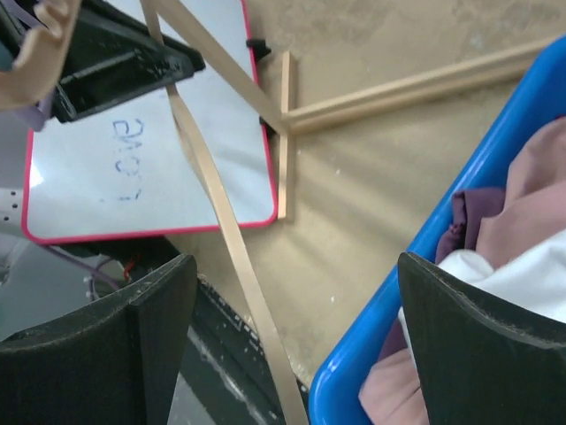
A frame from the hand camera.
what is distance of pixel [337, 111] to the camera
Use cm. No need to be exact.
Roughly 50cm from the viewpoint.
What is the distance between the camera and pixel [47, 333], in cm? No need to be exact.
8cm from the camera.
Is pixel [257, 157] nearer than 42cm to the camera or not?
no
From the camera, how far is pixel [531, 195], in cm? No need to be exact.
About 26cm.
